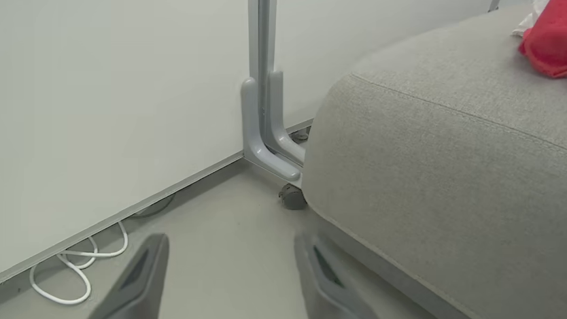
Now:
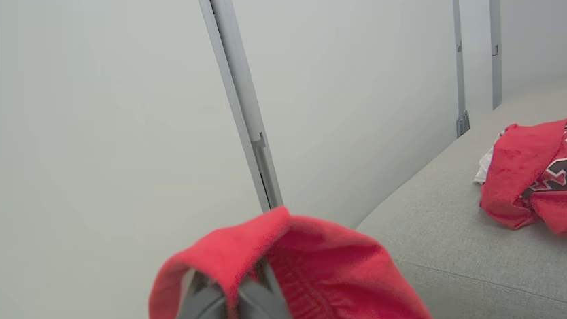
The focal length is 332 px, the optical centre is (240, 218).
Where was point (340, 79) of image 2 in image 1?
out of view
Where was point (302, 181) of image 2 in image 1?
[304, 10]
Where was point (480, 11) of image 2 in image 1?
out of view
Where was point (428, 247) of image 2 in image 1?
[443, 82]
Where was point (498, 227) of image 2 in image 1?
[533, 74]
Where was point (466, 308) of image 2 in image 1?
[464, 154]
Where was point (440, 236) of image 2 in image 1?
[460, 72]
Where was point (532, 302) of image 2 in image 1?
[548, 153]
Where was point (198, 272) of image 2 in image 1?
moved
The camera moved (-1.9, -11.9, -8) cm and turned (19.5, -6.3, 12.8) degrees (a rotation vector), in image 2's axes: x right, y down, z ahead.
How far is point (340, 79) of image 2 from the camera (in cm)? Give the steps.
In image 1: out of view, so can't triangulate
Estimated depth ≈ 88.7 cm
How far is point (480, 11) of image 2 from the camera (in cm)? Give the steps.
In image 1: out of view, so can't triangulate
Estimated depth ≈ 121.8 cm
